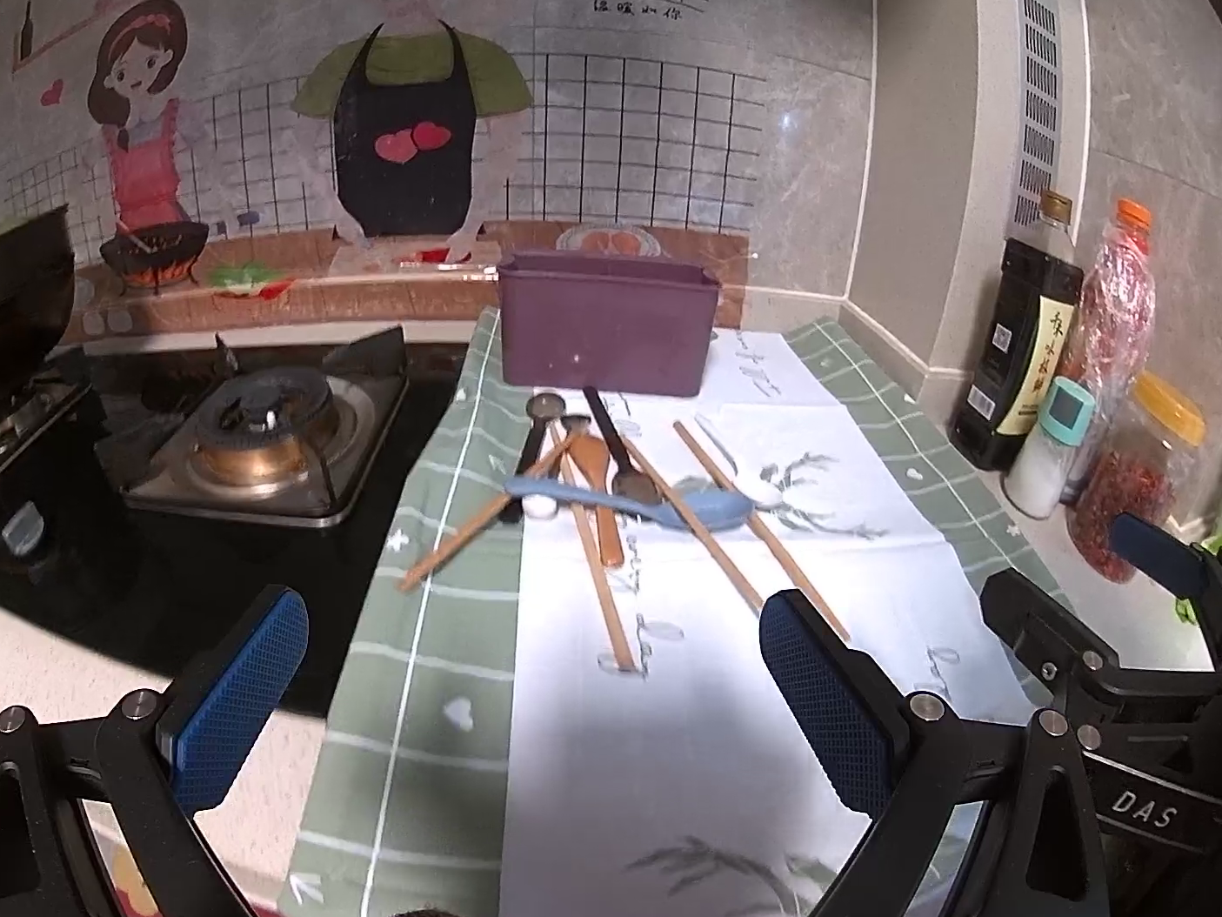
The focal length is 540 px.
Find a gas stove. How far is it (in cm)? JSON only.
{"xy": [126, 503], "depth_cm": 31.9}
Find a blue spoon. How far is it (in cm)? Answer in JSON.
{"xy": [720, 511], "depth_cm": 32.1}
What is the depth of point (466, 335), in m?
0.581
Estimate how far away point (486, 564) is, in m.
0.293
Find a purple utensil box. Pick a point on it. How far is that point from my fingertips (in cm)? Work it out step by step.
Where the fingertips would meet: at (530, 569), depth ~ 13.1 cm
Purple utensil box: at (604, 322), depth ~ 44.1 cm
Forward = object depth - fingertip depth = 44.1 - 13.1 = 31.0 cm
Right of the fingertips ~ 6.2 cm
Down from the fingertips ~ -12.5 cm
Total distance = sqrt(forward**2 + right**2 + down**2) = sqrt(31.0**2 + 6.2**2 + (-12.5)**2) = 34.0 cm
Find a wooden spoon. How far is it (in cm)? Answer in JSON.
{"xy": [590, 456], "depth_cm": 38.5}
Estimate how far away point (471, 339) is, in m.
0.537
